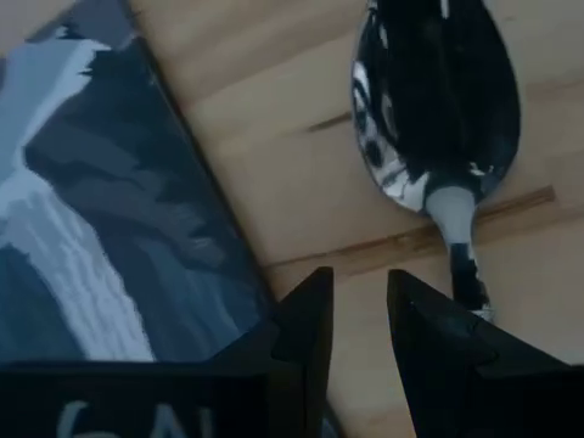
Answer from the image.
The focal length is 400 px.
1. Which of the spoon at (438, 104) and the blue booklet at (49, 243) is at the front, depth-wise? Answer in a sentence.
In this photo, of the spoon at (438, 104) and the blue booklet at (49, 243), the one closer to the camera is the spoon.
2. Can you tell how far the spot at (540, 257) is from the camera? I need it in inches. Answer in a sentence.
Seen from the camera, the spot at (540, 257) lies at a depth of 3.9 in.
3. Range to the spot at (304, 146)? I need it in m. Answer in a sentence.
From the viewpoint of this photo, the spot at (304, 146) is 0.115 m away.
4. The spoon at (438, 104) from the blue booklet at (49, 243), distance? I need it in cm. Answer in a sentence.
The 3D distance between the spoon at (438, 104) and the blue booklet at (49, 243) comes to 13.6 cm.
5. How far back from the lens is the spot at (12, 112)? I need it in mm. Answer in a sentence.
Seen from the camera, the spot at (12, 112) lies at a depth of 140 mm.
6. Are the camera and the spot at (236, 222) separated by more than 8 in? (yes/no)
No.
